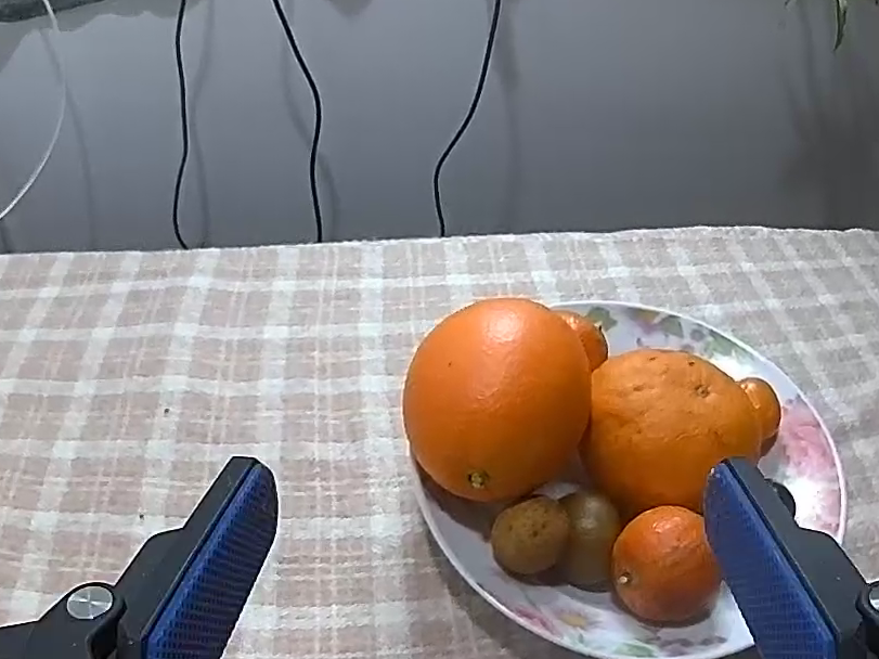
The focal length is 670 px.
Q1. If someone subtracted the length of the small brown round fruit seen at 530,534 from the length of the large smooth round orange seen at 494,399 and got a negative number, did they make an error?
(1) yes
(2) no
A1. (1)

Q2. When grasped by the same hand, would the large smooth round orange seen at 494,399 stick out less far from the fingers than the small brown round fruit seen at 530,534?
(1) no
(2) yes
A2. (1)

